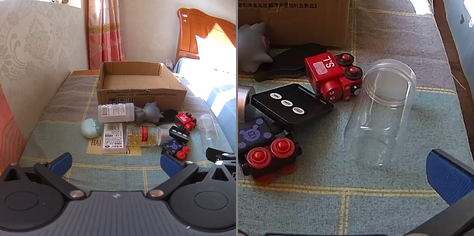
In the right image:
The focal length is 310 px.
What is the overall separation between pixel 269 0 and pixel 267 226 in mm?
230

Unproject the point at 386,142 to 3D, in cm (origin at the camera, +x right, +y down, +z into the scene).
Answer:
(2.8, 2.2, 28.8)

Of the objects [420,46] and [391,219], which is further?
[420,46]

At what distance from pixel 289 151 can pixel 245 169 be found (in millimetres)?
40

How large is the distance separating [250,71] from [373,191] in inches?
6.98

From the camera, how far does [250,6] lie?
319 millimetres

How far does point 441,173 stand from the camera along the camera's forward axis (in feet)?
0.404

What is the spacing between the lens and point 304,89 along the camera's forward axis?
325mm

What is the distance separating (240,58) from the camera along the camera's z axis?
1.025ft

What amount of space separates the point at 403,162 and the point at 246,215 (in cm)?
14.7

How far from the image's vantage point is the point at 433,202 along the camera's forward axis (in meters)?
0.269

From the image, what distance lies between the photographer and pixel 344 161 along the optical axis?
11.24 inches

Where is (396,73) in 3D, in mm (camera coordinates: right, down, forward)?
(39, -41, 299)

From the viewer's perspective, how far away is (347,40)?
0.395m

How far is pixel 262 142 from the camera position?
25.5 cm

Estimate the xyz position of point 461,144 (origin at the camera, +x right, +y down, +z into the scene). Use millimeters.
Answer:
(109, 29, 313)

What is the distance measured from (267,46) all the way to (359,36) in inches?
5.04

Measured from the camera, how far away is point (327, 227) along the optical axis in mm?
244

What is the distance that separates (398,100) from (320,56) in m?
0.095

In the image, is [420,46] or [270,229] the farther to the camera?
[420,46]
